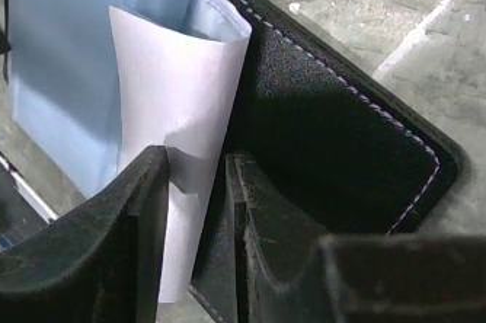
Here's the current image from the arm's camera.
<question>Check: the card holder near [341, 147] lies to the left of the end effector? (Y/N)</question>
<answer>N</answer>
